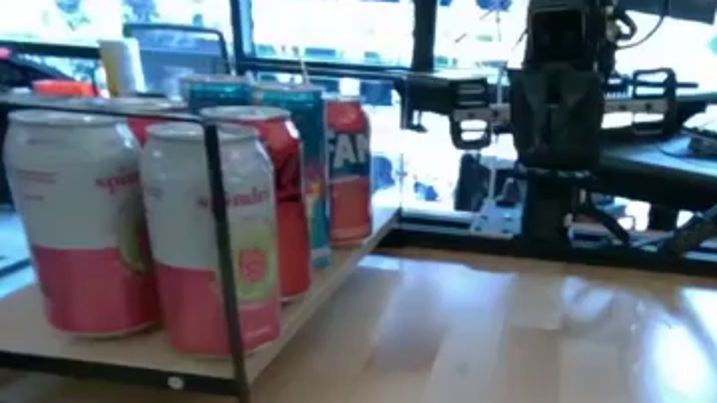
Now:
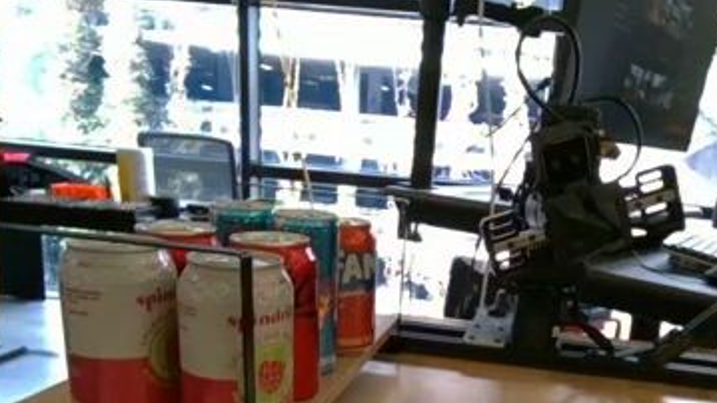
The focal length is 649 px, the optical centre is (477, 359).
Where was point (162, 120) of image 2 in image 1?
[151, 13]
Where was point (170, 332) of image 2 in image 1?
[138, 217]
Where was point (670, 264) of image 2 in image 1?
[691, 148]
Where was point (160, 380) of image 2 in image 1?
[134, 272]
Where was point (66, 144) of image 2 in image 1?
[49, 40]
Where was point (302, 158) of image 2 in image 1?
[301, 51]
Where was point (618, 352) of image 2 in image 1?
[634, 241]
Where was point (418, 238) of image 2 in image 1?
[422, 128]
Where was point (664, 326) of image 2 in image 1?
[683, 214]
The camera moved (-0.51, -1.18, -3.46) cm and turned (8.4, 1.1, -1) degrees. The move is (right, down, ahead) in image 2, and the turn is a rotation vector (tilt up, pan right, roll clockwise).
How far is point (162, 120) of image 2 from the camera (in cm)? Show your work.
Match in image 1: (151, 13)
Lens distortion: small
Corrected for the turn = (151, 13) rotated by (-8.4, -1.1, 1) degrees = (162, 119)
Shift in y = 119 − 120 = -1 px, too small to triangulate
Estimated depth ≈ 317.1 cm
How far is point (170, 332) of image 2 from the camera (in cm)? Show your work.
Match in image 1: (138, 217)
Lens distortion: small
Corrected for the turn = (138, 217) rotated by (-8.4, -1.1, 1) degrees = (131, 307)
Shift in x = 131 − 170 = -39 px
Pixels from centre = 131 − 477 = -346 px
Depth = (focal length × move right − pixels from centre × move ahead) ÷ shift = (649 × (-0.51) − (-346) × (-3.46)) ÷ (-39) = (-330.99 − 1197.16) ÷ (-39) = -1528.15 ÷ (-39) = 39.2 cm
